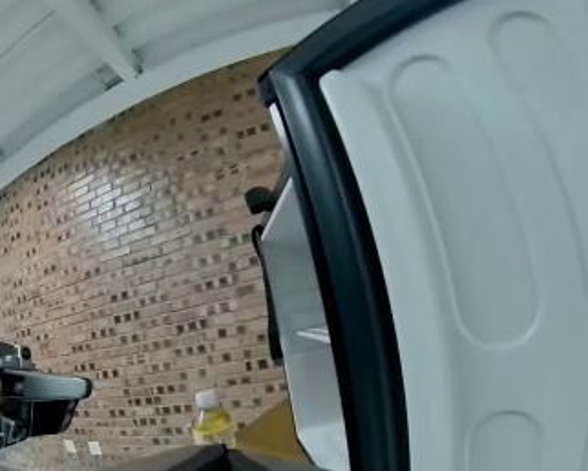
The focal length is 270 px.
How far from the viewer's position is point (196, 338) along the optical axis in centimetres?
124.8

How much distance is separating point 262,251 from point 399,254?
43.8 centimetres

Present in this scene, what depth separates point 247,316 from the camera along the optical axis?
1264mm

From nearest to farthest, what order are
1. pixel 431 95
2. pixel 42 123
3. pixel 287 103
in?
pixel 431 95, pixel 287 103, pixel 42 123

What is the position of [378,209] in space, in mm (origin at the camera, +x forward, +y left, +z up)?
(149, -44, 14)

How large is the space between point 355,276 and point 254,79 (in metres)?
1.715

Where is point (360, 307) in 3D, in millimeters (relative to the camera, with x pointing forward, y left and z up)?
(144, -36, -37)

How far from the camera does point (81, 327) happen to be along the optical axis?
1275 mm

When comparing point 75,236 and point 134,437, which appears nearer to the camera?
point 134,437

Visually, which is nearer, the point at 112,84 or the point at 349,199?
the point at 349,199

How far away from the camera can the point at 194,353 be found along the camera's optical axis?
1.232 meters

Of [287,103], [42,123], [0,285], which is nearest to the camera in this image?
[287,103]

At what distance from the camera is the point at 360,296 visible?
145mm

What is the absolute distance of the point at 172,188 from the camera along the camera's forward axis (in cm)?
143.0

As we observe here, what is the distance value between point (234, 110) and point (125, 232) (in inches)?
36.29

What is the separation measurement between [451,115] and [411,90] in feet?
0.082

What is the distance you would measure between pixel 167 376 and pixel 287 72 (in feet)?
4.840

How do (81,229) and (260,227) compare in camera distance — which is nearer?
(260,227)

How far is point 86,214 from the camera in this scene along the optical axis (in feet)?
4.682

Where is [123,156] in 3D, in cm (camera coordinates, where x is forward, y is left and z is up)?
(150.0, 99.9, 53.4)

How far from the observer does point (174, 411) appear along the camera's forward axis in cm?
116.3

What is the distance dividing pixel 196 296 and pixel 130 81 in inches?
61.09

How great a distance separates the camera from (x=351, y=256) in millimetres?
149
